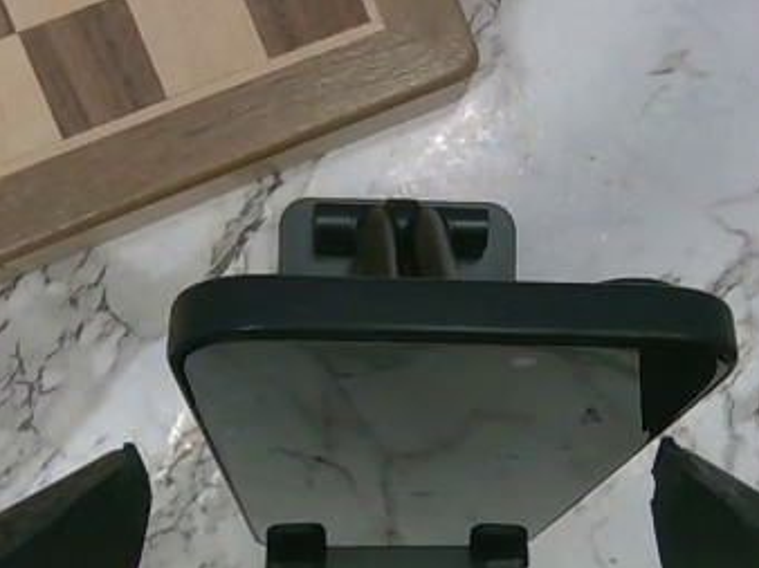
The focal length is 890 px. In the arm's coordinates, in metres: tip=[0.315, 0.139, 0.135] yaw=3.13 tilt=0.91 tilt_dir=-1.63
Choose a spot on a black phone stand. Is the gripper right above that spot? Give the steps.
Black phone stand: pixel (382, 234)
Going straight down, the gripper lands at: (398, 474)
Offset right in the picture ≈ -0.003 m
Offset up in the picture ≈ 0.054 m
Picture right, in the arm's axes = (cos(yaw), sin(yaw)) = (cos(3.13), sin(3.13)) = (-1.000, 0.012)
Picture up, in the arm's axes = (-sin(yaw), cos(yaw)) = (-0.012, -1.000)
Move = offset right × picture right + offset up × picture up = -0.003 × (-1.000, 0.012) + 0.054 × (-0.012, -1.000) = (0.002, -0.054) m
New position = tip + move = (0.315, 0.139) + (0.002, -0.054) = (0.317, 0.085) m
Length of the move = √(0.002² + (-0.054)²) = 0.054 m
Lined up (within 0.02 m)? 0.054 ≥ 0.02, so no
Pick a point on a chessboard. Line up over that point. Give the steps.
Chessboard: pixel (48, 19)
Going straight down, the gripper lands at: (398, 474)
Offset right in the picture ≈ -0.091 m
Offset up in the picture ≈ 0.115 m
Picture right, in the arm's axes = (cos(yaw), sin(yaw)) = (cos(3.13), sin(3.13)) = (-1.000, 0.012)
Picture up, in the arm's axes = (-sin(yaw), cos(yaw)) = (-0.012, -1.000)
Move = offset right × picture right + offset up × picture up = -0.091 × (-1.000, 0.012) + 0.115 × (-0.012, -1.000) = (0.090, -0.116) m
New position = tip + move = (0.315, 0.139) + (0.090, -0.116) = (0.405, 0.023) m
Length of the move = √(0.090² + (-0.116)²) = 0.147 m
Lined up to begin with (within 0.02 m)? 0.147 ≥ 0.02, so no
